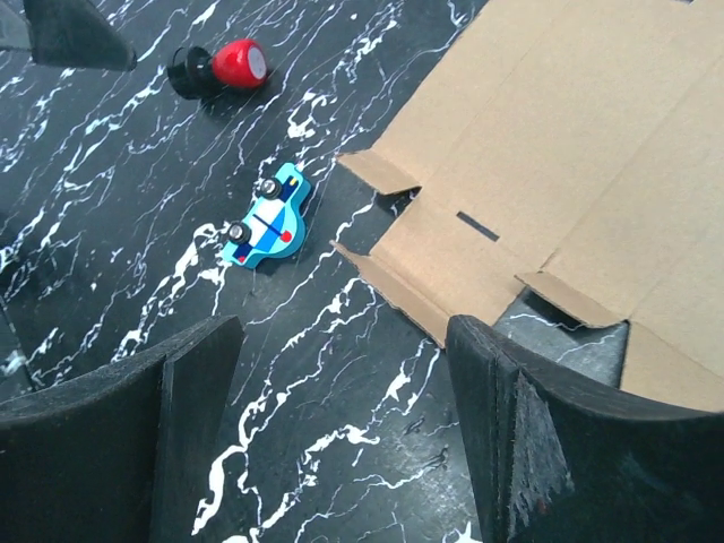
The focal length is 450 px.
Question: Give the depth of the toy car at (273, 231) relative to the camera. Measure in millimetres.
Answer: 303

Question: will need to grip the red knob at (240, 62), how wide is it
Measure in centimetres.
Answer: 4.2

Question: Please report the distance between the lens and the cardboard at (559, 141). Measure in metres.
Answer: 0.260

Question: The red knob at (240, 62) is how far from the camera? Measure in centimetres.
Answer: 34.2

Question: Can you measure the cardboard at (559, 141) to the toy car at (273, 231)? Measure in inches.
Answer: 7.4

